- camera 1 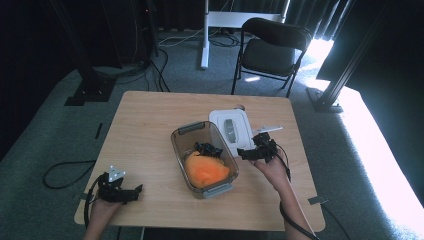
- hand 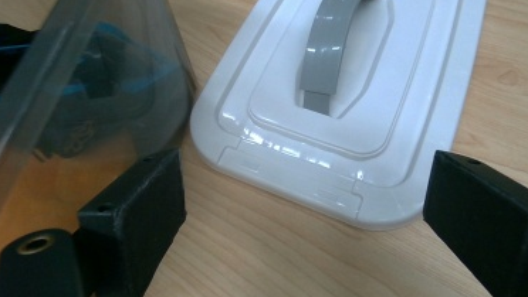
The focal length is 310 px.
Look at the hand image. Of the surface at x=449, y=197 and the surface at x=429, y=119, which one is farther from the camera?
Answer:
surface at x=429, y=119
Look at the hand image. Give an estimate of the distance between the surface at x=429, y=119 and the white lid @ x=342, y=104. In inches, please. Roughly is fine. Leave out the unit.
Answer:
2
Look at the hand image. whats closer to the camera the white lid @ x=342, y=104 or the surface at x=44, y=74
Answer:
surface at x=44, y=74
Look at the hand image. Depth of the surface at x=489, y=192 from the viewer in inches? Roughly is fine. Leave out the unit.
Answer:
3
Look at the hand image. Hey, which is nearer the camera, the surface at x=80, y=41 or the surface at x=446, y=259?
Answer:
surface at x=80, y=41
